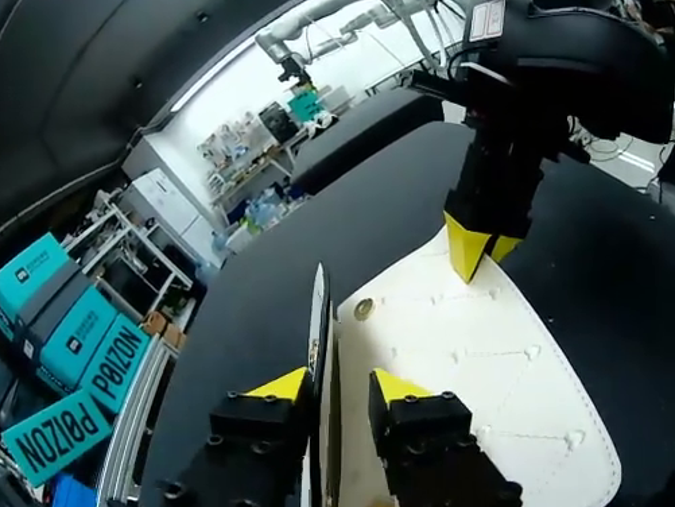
The distance separating the surface at [174, 270] and the surface at [163, 286] is roughly 0.32 m.
The surface at [403, 193] and the surface at [115, 232] are 3.78 m apart.
A string stretched from the surface at [418, 182] to the surface at [200, 255] would measure 4.03 m.
As far as I can tell, the surface at [403, 193] is 0.39 m from the camera.
Relative to the camera, the surface at [115, 232] sits at a depth of 2.80 m.
The surface at [200, 255] and the surface at [163, 286] differ in depth, and the closer of them is the surface at [163, 286].
The depth of the surface at [418, 182] is 0.39 m.
In camera coordinates, the surface at [174, 270] has a depth of 3.36 m.
